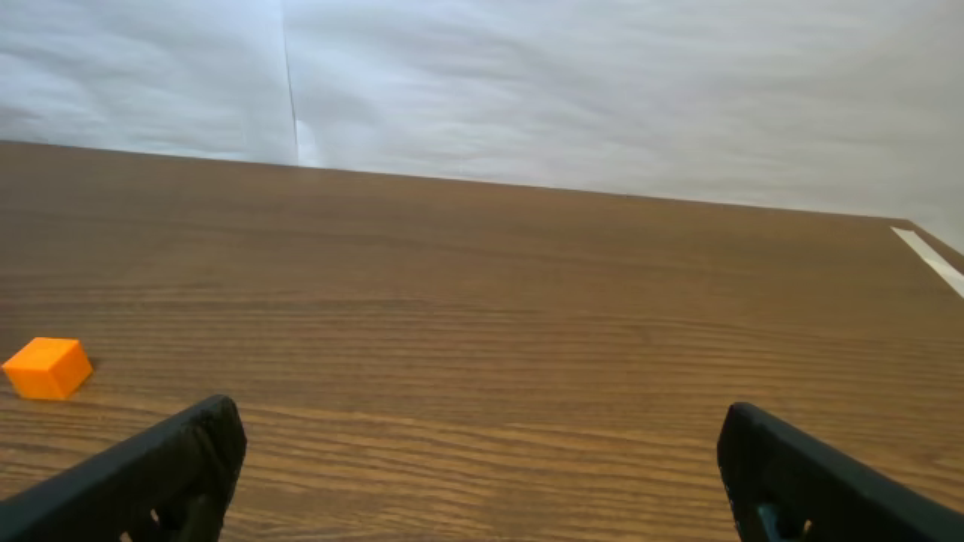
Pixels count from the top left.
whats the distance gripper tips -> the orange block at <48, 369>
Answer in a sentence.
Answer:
The orange block at <48, 369> sits 12.4 in from the gripper's fingertips.
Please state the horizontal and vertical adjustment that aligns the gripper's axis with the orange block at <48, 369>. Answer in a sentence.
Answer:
In the gripper's frame, pointing the fingers straight at the orange block at <48, 369> calls for a shift of 10.0 in left and 4.3 in down.
